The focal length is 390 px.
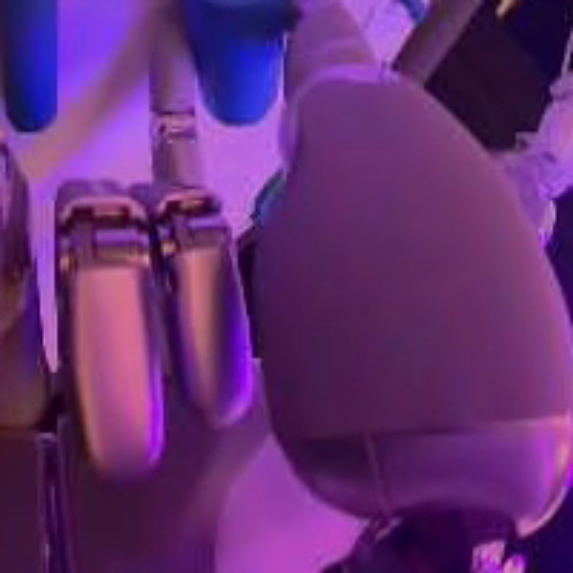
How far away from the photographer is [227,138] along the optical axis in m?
0.204

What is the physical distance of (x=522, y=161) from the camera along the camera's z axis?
35.6cm

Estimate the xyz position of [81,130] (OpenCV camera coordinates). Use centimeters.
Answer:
(-7.1, -4.0, 11.6)

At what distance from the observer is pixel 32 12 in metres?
0.058

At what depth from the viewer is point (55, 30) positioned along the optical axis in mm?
66

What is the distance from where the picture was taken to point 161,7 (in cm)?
10.1

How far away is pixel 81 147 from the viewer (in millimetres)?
122

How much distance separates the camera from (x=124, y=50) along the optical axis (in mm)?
104

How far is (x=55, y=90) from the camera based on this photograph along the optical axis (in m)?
0.079

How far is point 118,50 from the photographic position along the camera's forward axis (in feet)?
0.333
